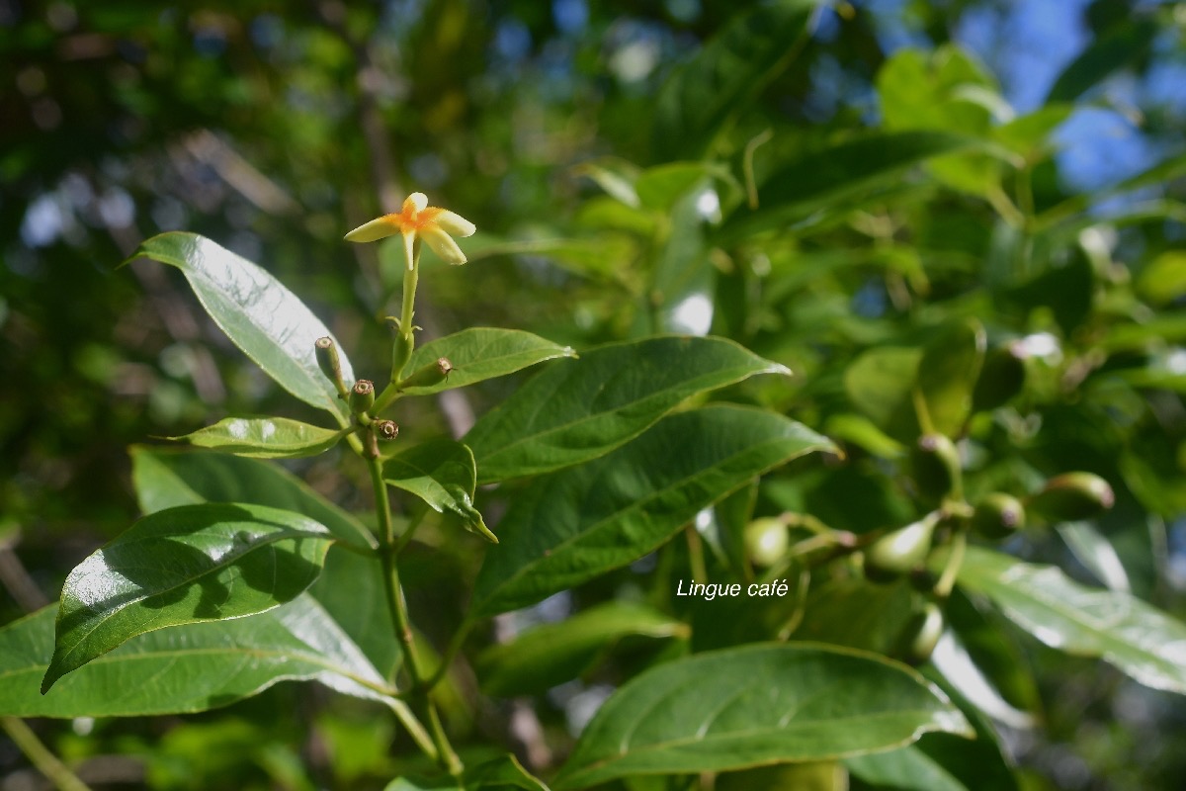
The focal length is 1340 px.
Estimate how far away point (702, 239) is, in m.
0.308
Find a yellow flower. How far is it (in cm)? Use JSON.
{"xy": [419, 227], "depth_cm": 21.2}
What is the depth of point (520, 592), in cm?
24.0
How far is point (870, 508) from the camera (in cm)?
31.0
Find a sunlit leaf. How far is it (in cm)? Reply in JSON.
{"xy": [185, 575], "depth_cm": 19.6}
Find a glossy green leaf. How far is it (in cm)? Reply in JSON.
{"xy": [629, 501], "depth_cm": 24.1}
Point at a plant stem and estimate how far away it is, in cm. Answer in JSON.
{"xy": [404, 623], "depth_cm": 23.1}
